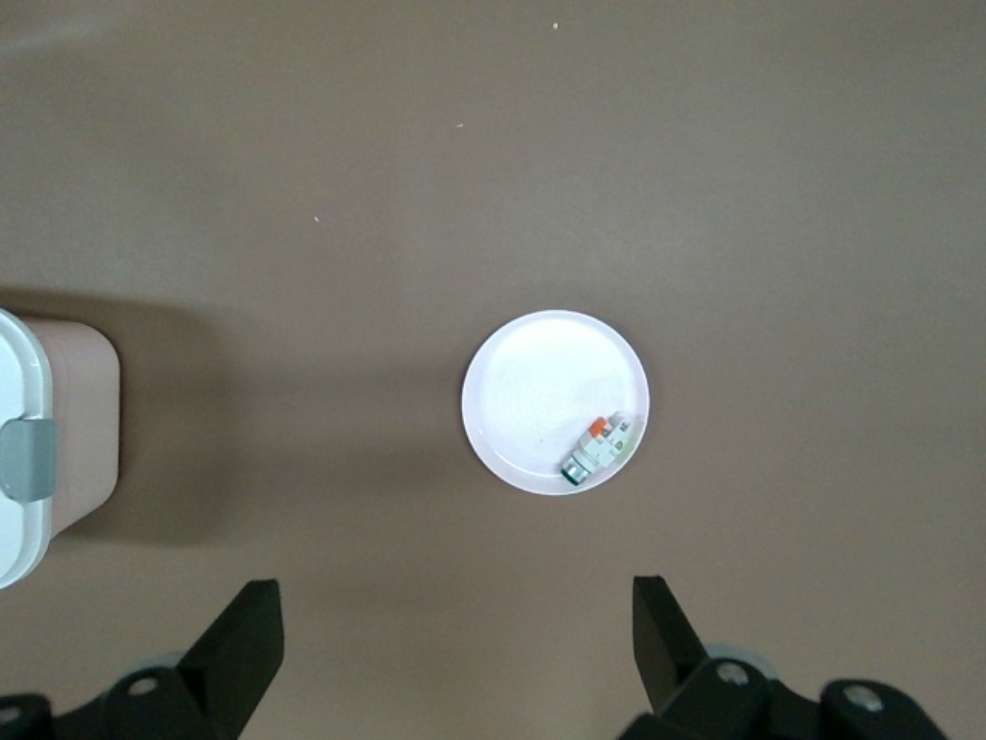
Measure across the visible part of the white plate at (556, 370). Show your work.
True size ~ 18.5 cm
Edge pixels: (462, 402), (649, 402)
Size in the image = 649 - 462 = 187 px
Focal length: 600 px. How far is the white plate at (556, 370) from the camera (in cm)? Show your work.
Depth = focal length * true size / size in the image = 600 * 18.5 / 187 = 59.4 cm
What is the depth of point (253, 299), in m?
0.60
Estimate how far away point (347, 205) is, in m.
0.59
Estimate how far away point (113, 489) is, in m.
0.62
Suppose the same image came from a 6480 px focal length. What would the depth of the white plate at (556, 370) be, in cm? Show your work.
Depth = focal length * true size / size in the image = 6480 * 18.5 / 187 = 641.1 cm
